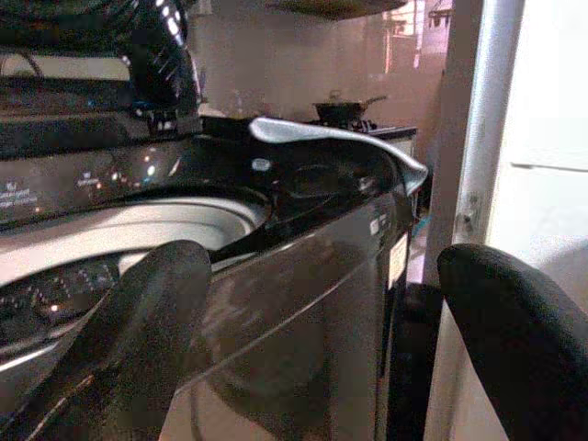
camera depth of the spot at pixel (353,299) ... 376 millimeters
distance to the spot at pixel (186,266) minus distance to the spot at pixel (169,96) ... -510 millimeters
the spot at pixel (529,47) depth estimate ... 400 millimeters
